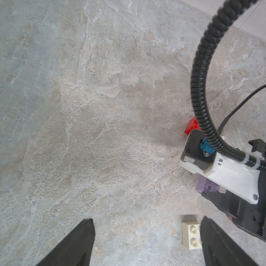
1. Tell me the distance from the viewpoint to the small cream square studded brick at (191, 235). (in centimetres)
20.5 centimetres
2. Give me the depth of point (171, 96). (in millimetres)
288 millimetres
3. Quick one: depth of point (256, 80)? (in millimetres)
369 millimetres
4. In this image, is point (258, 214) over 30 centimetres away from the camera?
no
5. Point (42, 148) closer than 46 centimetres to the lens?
yes
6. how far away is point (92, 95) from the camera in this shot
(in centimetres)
25.2 centimetres
